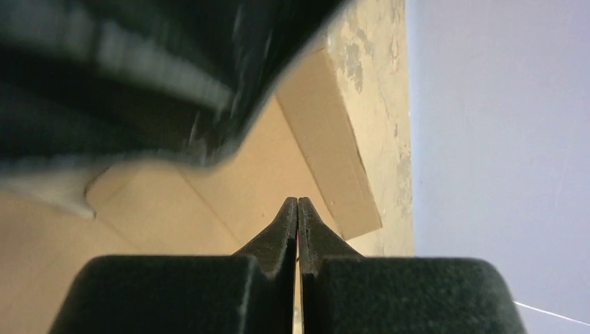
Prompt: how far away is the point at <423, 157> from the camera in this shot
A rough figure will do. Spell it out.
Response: Sixty-two centimetres

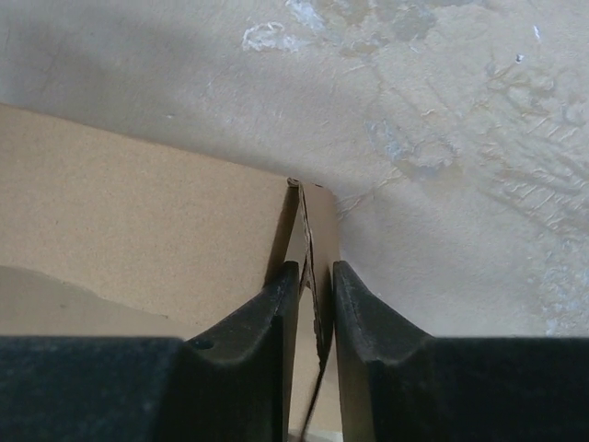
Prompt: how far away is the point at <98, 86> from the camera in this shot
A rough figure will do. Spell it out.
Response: Twenty-two centimetres

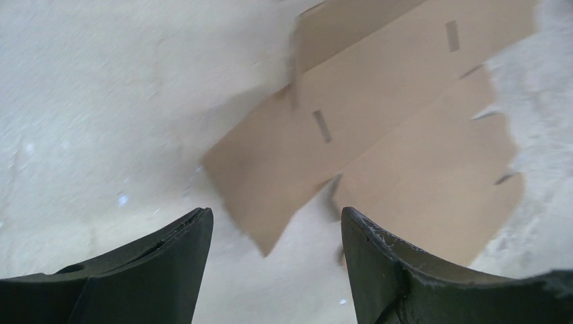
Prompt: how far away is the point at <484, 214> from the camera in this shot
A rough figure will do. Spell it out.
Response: Thirty-five centimetres

